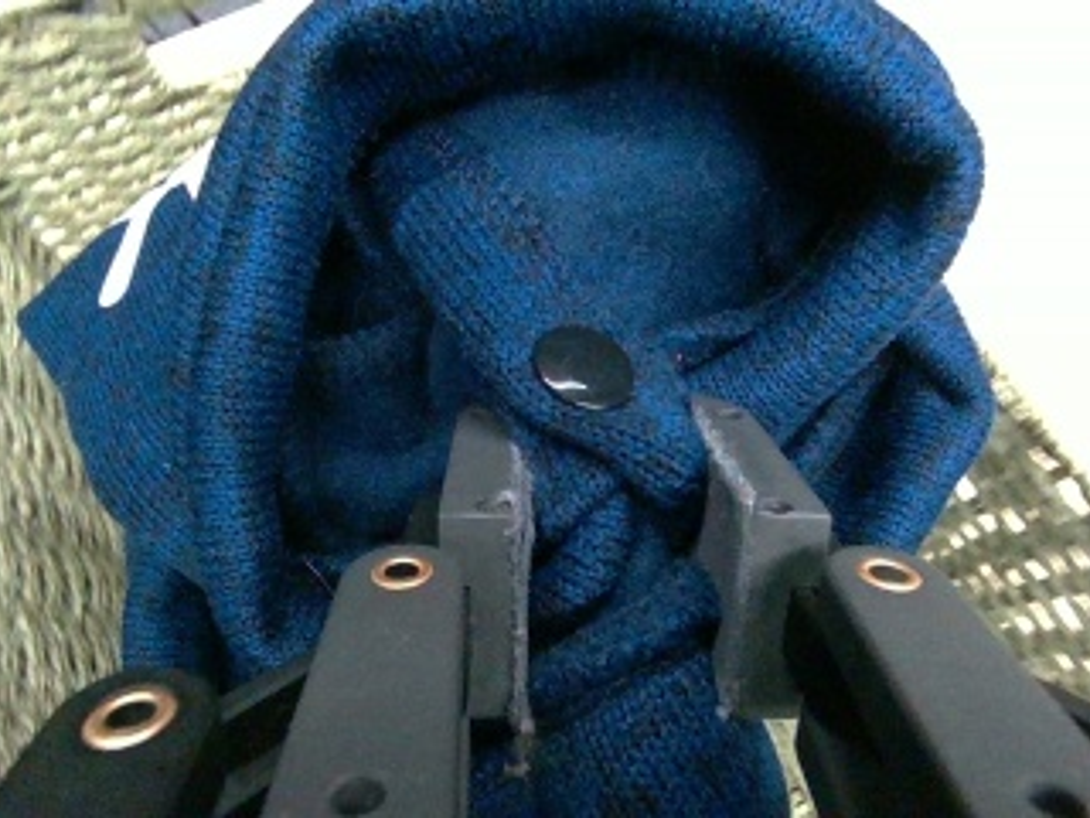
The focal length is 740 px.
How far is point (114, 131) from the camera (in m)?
0.276
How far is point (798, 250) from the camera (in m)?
0.107
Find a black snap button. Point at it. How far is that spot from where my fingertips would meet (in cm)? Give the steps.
Where the fingertips would meet: pixel (598, 458), depth ≈ 11.4 cm
Black snap button: pixel (580, 373), depth ≈ 9.0 cm
Forward = object depth − fingertip depth = 9.0 − 11.4 = -2.4 cm
Right of the fingertips ≈ -0.4 cm
Down from the fingertips ≈ -1.2 cm
Distance = √(forward² + right² + down²) = √((-2.4)² + (-0.4)² + (-1.2)²) = 2.7 cm
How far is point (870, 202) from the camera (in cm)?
9.7
